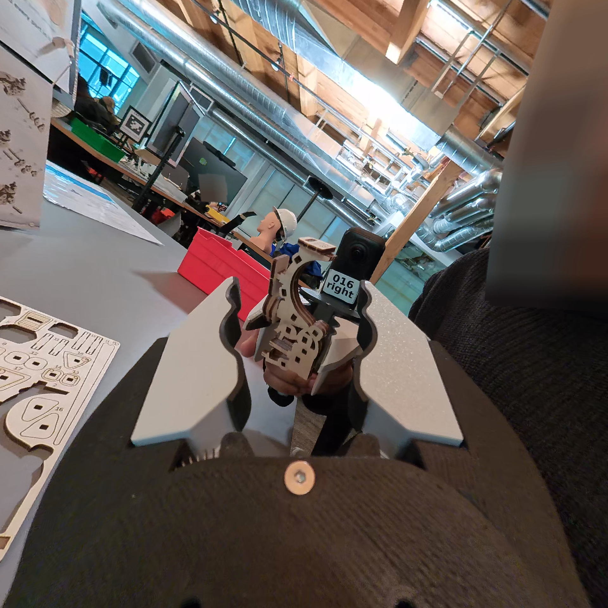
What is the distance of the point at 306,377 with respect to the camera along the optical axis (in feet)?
0.521

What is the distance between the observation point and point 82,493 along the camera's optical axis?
5.1cm

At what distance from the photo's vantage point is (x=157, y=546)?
4.2 cm

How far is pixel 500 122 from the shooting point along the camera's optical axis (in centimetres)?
236.5

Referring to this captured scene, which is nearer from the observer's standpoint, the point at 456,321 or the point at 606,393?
the point at 606,393

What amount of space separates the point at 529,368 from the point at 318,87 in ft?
16.364

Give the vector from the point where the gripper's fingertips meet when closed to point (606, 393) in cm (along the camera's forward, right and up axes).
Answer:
(1.0, 19.3, -7.2)

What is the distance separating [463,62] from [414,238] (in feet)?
6.927

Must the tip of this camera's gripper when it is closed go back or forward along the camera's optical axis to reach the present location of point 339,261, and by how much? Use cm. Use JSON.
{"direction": "forward", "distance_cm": 12.3}

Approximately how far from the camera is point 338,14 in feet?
8.810

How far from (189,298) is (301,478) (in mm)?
446

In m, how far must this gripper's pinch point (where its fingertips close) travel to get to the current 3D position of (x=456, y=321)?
0.218

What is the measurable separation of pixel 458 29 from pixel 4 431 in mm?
3635

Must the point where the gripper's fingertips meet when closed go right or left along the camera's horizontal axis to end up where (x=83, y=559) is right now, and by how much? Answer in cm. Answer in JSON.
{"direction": "left", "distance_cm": 3.5}

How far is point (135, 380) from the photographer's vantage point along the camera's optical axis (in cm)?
7.5

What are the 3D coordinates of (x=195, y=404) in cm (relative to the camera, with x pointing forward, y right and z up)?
(6.8, -2.9, -2.7)

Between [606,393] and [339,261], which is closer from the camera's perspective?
[606,393]

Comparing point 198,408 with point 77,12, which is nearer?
point 198,408

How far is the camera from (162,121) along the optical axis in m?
1.128

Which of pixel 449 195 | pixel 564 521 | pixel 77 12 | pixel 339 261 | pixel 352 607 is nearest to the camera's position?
pixel 352 607

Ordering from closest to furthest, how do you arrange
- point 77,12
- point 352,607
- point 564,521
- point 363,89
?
point 352,607, point 564,521, point 77,12, point 363,89

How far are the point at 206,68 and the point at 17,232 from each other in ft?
19.639

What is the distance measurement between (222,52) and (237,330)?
6.403 m

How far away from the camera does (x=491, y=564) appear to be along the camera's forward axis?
0.040 m

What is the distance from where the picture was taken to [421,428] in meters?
0.063

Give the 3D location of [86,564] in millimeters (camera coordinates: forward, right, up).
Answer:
(40, -34, -41)

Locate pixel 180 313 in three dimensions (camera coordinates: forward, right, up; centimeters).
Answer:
(37.4, -18.1, -1.4)
